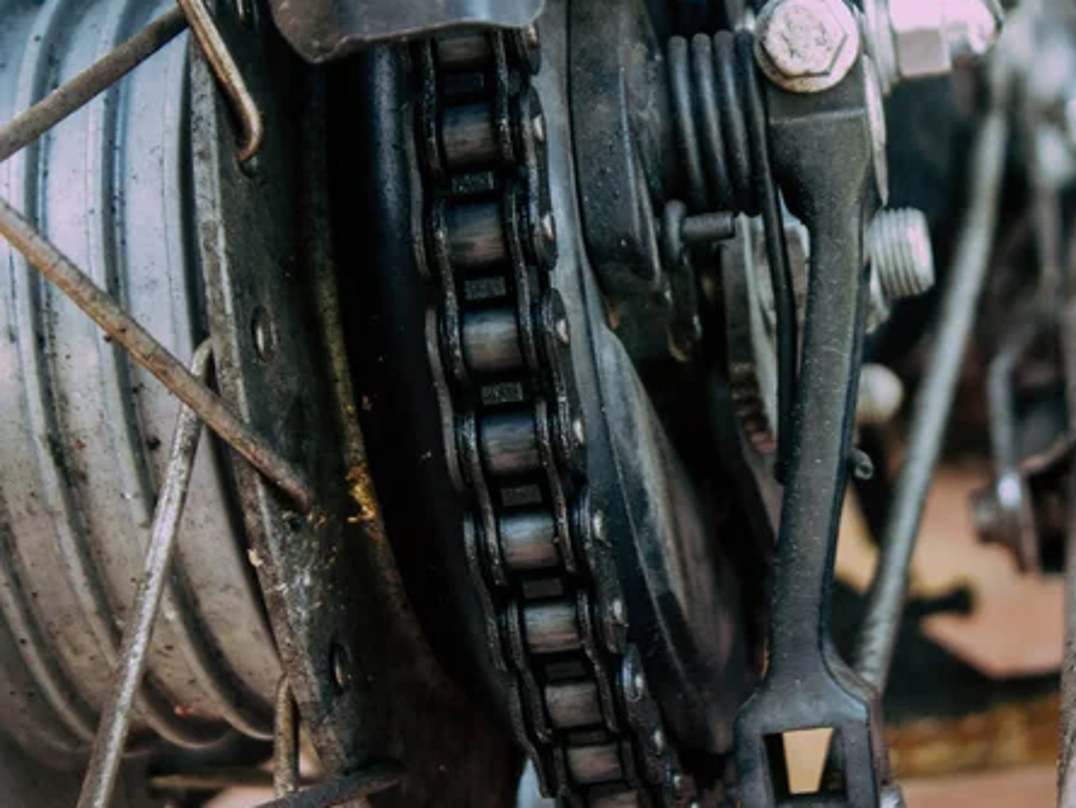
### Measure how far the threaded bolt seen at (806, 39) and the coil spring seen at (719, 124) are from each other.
approximately 0.7 in

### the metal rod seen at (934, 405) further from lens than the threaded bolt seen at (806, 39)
yes

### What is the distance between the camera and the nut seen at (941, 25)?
approximately 15.6 in

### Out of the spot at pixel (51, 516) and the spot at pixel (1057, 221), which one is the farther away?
the spot at pixel (1057, 221)

